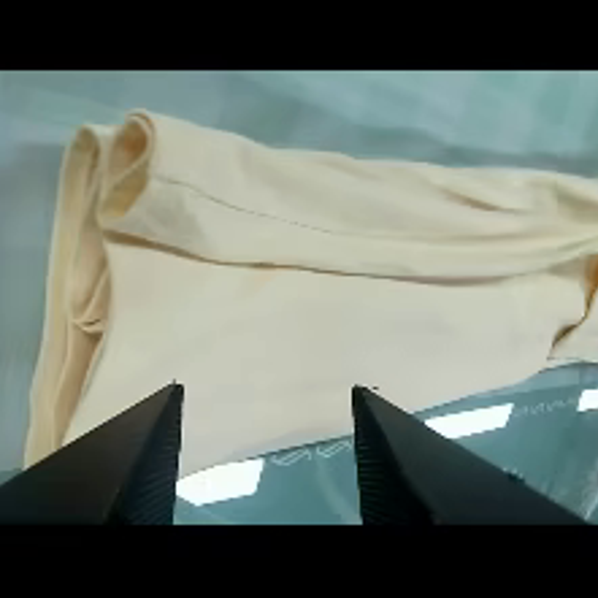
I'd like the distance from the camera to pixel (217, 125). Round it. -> 24 centimetres
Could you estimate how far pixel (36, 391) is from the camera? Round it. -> 22 centimetres
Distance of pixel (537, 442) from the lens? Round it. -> 59 centimetres
